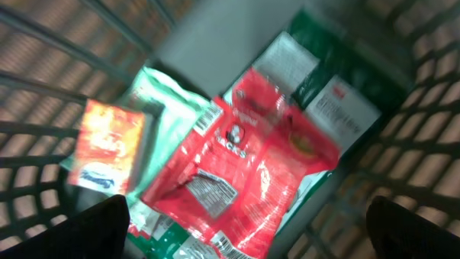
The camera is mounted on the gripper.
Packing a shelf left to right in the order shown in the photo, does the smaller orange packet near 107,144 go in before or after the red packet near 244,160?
Before
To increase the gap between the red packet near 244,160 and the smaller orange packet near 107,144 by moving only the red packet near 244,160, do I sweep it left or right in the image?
Right
